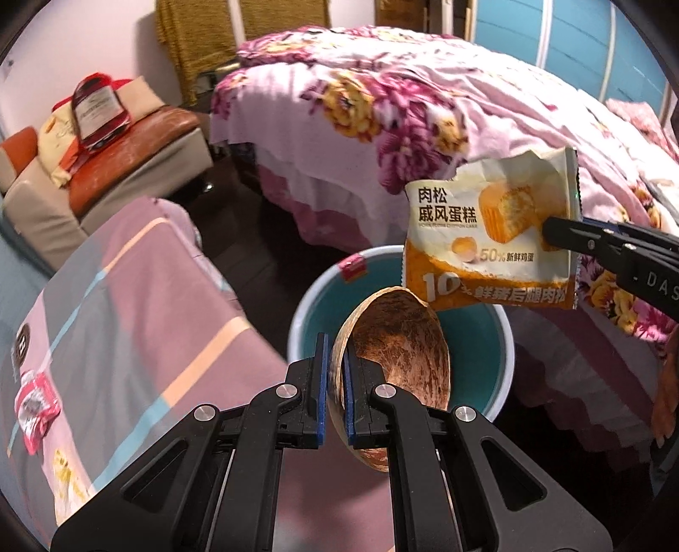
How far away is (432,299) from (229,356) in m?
0.154

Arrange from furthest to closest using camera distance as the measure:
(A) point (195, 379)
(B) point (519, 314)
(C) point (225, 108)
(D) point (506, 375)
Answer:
(C) point (225, 108)
(B) point (519, 314)
(D) point (506, 375)
(A) point (195, 379)

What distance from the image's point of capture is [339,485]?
131 mm

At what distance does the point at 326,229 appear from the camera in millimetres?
590

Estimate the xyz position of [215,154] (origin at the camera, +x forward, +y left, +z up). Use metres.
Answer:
(1.252, 0.659, 0.685)

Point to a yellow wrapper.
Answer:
[64, 471]

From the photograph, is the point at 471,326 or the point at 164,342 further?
the point at 471,326

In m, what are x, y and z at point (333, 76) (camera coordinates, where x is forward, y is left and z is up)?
(0.343, -0.002, 0.335)

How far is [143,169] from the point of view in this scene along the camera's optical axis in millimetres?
755

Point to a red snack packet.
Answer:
(36, 404)

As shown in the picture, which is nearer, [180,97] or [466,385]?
[466,385]

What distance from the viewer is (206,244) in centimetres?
97.0

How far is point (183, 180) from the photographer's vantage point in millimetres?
950

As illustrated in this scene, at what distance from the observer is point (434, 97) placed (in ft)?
0.906

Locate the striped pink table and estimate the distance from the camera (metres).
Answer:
(127, 323), 0.203 metres

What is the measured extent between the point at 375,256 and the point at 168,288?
229mm

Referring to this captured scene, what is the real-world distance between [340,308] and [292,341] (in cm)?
9.8

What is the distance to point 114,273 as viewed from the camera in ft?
0.790

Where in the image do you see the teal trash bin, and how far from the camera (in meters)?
[488,340], 0.259 meters

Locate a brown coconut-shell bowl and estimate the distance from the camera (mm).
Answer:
(403, 353), 158 mm

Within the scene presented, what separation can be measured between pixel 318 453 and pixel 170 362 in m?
0.140

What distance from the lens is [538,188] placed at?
12.1cm
